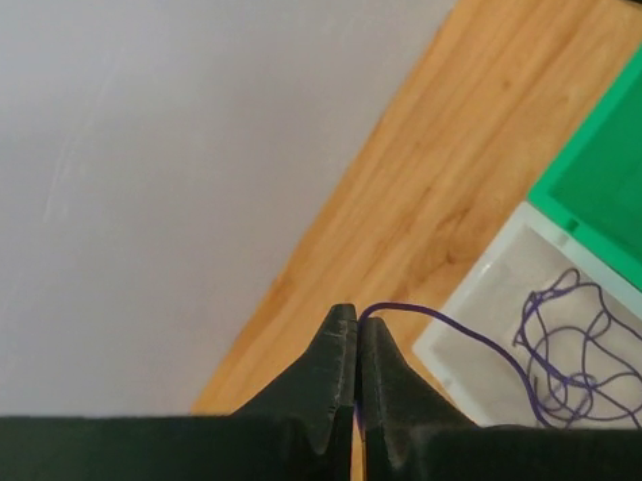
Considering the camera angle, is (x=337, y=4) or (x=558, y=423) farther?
(x=337, y=4)

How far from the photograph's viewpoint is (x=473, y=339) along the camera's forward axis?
1.205 feet

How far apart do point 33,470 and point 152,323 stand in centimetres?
55.9

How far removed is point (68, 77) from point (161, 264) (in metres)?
0.19

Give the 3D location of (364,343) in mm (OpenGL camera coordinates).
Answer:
(9, -21, -120)

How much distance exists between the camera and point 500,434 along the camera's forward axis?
0.110 ft

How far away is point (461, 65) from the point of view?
488mm

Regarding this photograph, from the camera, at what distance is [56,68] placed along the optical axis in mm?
387

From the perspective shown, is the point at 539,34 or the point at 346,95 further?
the point at 346,95

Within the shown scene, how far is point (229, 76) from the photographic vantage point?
448mm

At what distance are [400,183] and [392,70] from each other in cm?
10.1

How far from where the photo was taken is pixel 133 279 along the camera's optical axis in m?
0.53

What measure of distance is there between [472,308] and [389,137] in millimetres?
222

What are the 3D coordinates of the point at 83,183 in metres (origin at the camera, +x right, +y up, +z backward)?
(-0.175, 0.042, -0.446)

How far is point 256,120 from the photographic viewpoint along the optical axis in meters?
0.48

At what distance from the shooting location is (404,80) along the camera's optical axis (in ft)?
1.74

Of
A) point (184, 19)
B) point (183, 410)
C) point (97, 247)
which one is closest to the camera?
point (184, 19)

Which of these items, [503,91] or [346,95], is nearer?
[503,91]

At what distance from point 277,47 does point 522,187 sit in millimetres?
214

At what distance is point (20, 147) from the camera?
0.41 metres

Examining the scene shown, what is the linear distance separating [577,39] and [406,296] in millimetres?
237

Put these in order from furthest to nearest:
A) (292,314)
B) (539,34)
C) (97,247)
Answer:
(292,314) > (97,247) > (539,34)

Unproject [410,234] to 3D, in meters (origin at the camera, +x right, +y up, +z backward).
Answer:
(0.077, 0.005, -0.495)
